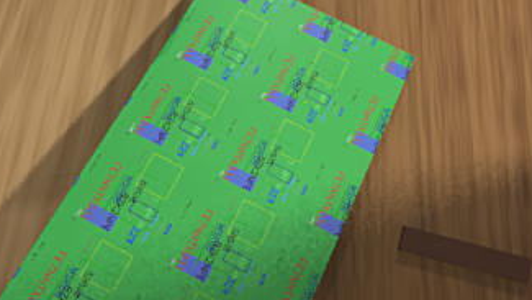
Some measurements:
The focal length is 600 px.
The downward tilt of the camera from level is 80°.
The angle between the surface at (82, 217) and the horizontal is 16°.
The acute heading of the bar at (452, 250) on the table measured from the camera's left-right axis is 14°.
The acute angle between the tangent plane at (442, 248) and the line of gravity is 90°.
